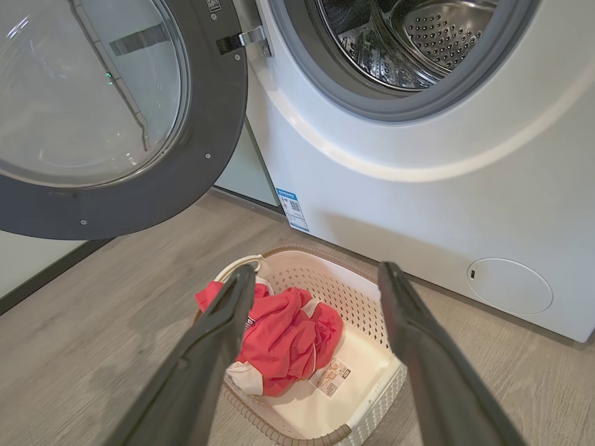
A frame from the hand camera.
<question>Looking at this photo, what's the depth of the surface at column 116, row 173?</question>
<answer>17.5 inches</answer>
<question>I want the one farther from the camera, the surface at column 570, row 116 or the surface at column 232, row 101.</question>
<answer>The surface at column 232, row 101</answer>
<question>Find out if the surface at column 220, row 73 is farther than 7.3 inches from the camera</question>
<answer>Yep</answer>
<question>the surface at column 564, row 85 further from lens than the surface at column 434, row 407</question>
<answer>Yep</answer>
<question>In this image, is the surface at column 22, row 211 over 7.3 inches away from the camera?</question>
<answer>Yep</answer>
